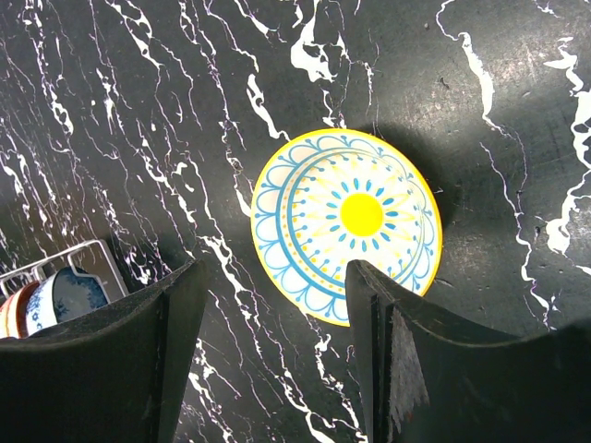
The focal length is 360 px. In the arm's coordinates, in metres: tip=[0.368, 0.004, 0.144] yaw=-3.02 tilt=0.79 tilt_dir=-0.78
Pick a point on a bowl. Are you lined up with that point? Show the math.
Bowl: pixel (69, 300)
Spot straight below the gripper: (372, 207)
Offset right in the image ≈ -0.330 m
Offset up in the image ≈ -0.144 m
Image right, in the arm's axes = (cos(yaw), sin(yaw)) = (cos(-3.02), sin(-3.02)) = (-0.993, -0.121)
Image up, in the arm's axes = (-sin(yaw), cos(yaw)) = (0.121, -0.993)
Move = offset right × image right + offset up × image up = -0.330 × (-0.993, -0.121) + (-0.144) × (0.121, -0.993) = (0.310, 0.183) m
Goal = tip + move = (0.368, 0.004) + (0.310, 0.183) = (0.678, 0.187) m
Length of the move = √(0.310² + 0.183²) = 0.360 m
Lined up (within 0.02 m)? 0.360 ≥ 0.02, so no
